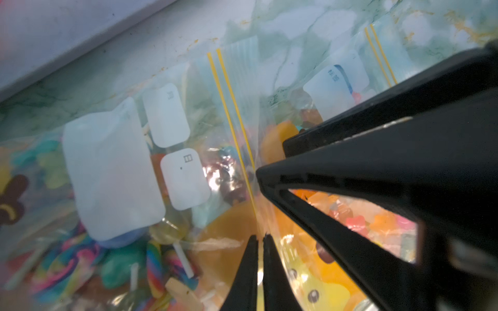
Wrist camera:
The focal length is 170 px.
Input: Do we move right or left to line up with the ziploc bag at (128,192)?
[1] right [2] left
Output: 2
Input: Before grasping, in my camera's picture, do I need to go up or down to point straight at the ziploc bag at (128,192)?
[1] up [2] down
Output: 1
